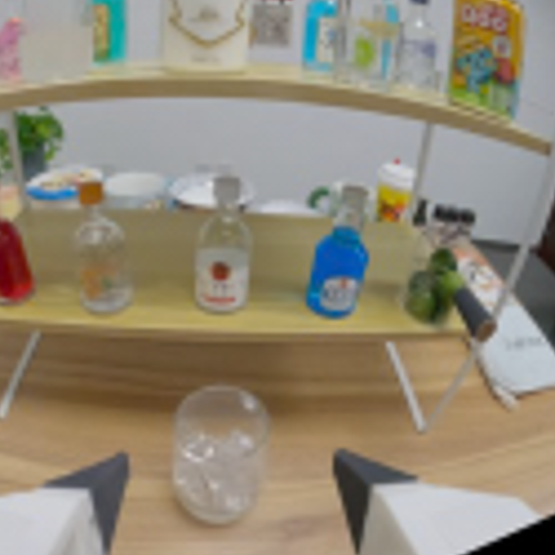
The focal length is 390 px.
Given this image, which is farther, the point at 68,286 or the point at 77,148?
the point at 77,148

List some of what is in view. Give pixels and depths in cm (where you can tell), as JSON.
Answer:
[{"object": "shelf", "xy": [202, 313], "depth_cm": 28.5}, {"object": "glass", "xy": [219, 450]}]

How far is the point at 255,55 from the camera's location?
1.733 meters

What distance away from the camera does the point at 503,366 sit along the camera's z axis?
0.472 metres

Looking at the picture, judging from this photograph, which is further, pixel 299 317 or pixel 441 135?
pixel 441 135

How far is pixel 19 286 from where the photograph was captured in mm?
252

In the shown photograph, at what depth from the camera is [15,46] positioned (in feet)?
0.765

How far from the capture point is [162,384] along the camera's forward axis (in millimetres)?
415

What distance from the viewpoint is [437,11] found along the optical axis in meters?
1.647

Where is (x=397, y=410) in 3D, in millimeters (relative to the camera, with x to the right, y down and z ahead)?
(145, 155, 425)

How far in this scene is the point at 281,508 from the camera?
312 mm

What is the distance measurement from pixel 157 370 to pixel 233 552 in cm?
23.2

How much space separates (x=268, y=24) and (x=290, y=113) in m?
0.497

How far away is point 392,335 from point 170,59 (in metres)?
0.247

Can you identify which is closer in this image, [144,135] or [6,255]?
[6,255]

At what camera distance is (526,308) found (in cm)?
202.5

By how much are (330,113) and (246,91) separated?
1966mm

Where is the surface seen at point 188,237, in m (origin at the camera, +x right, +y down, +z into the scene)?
(-0.088, -0.040, 0.378)
